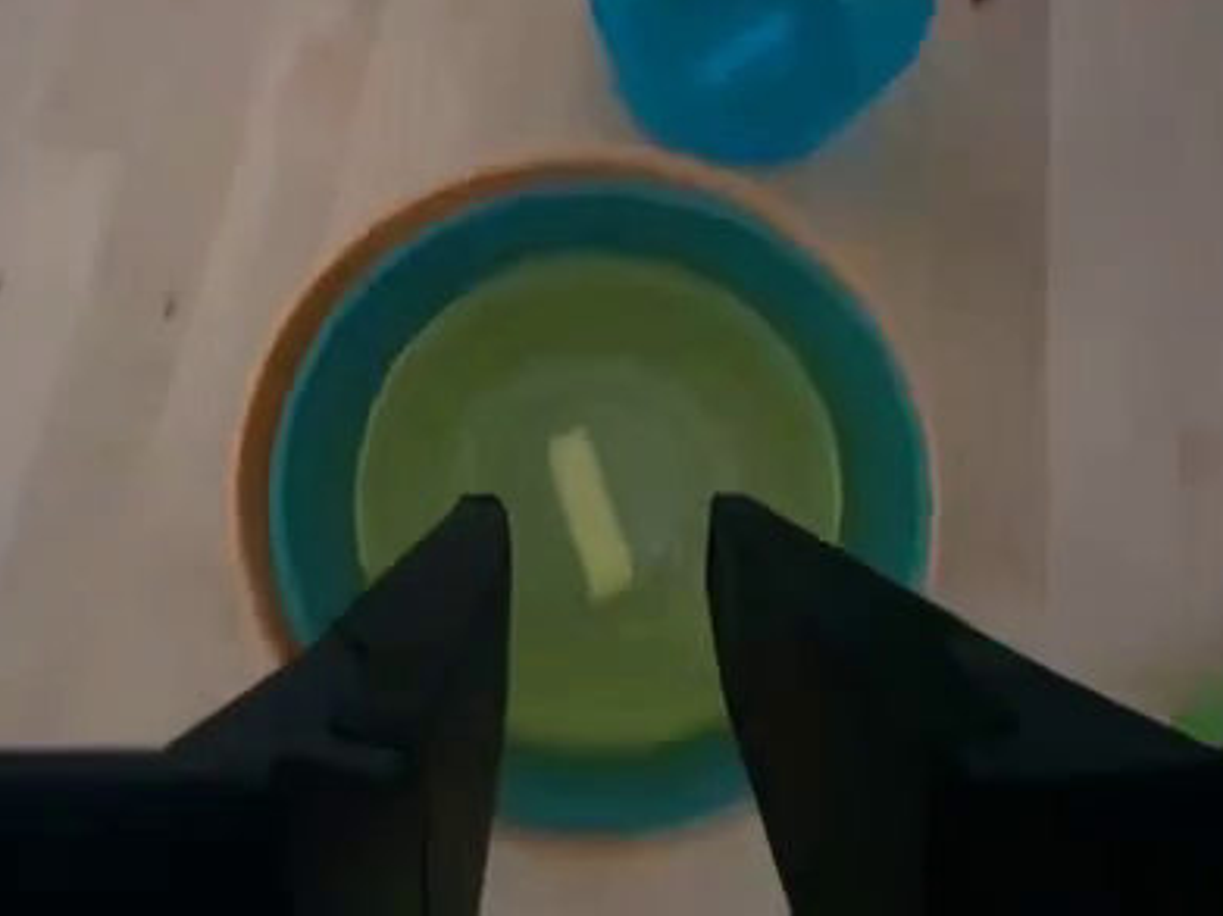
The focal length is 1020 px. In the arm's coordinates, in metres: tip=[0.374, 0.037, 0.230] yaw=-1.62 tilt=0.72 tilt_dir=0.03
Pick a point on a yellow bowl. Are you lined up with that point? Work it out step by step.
Yellow bowl: pixel (470, 411)
Going straight down, the gripper lands at: (610, 663)
Error right in the image: about -0.035 m
Error up in the image: about 0.064 m
Image right, in the arm's axes = (cos(yaw), sin(yaw)) = (cos(-1.62), sin(-1.62)) = (-0.049, -0.999)
Image up, in the arm's axes = (-sin(yaw), cos(yaw)) = (0.999, -0.049)
Move = error right * image right + error up * image up = -0.035 * (-0.049, -0.999) + 0.064 * (0.999, -0.049) = (0.066, 0.032) m
Goal = tip + move = (0.374, 0.037) + (0.066, 0.032) = (0.440, 0.069) m
Distance to move = sqrt(0.066^2 + 0.032^2) = 0.073 m
Lined up (within 0.02 m)? 0.073 >= 0.02, so no
